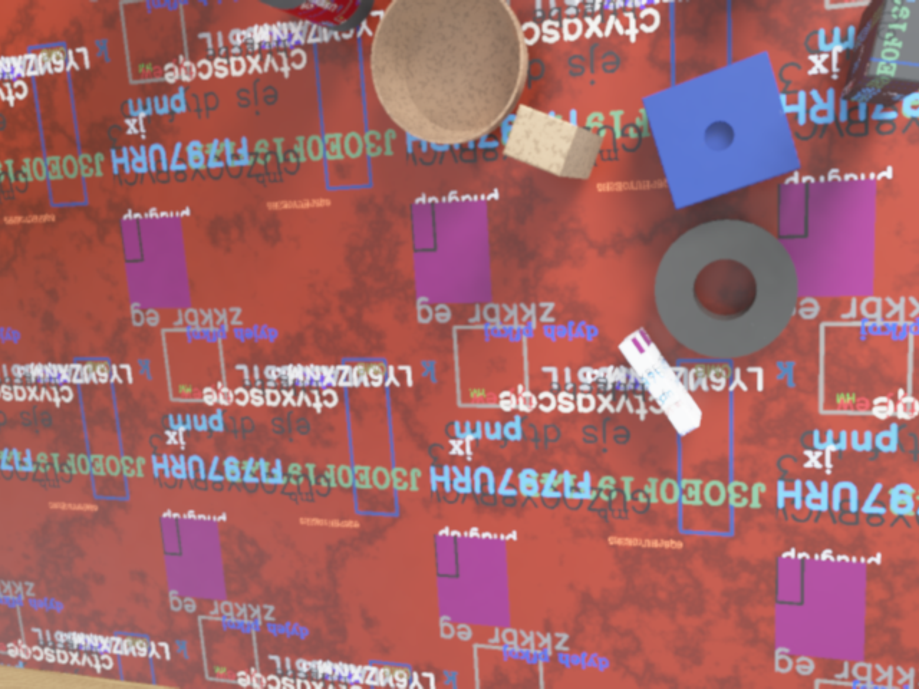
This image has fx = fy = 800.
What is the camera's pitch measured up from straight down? 22°
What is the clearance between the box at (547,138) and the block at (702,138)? 1 inch
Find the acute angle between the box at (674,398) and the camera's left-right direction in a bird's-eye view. 53°
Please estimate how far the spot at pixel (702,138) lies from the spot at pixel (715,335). 4 inches
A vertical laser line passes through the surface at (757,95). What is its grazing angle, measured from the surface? 90°
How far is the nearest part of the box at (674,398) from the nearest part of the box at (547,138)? 3 inches
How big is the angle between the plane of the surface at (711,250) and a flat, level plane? 0°
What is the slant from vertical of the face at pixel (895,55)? 90°
